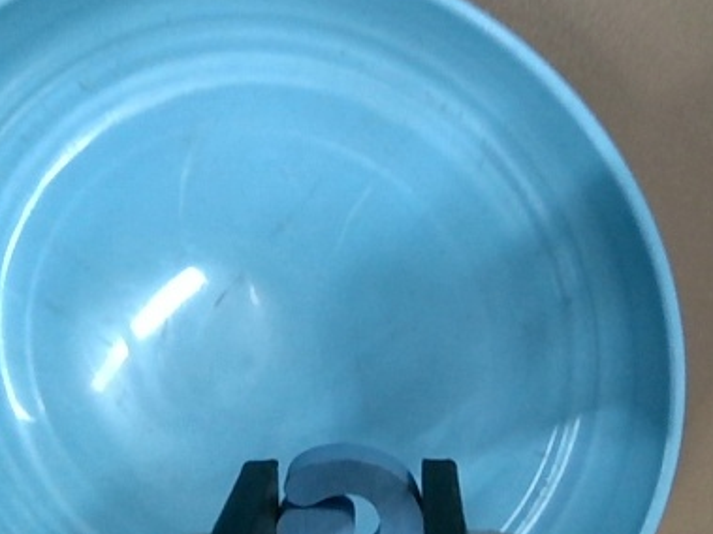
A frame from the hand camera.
Let me check the distance from the blue letter at <341, 518> to the spot at pixel <371, 284>. In inches, please. Roughly is fine.
2 in.
What distance is there between the spot at pixel <140, 361> and the spot at pixel <529, 113> in inches? Roughly is fine.
5 in.
Work out which of the blue letter at <341, 518> and the spot at pixel <371, 284> is closer to the camera.
The blue letter at <341, 518>.
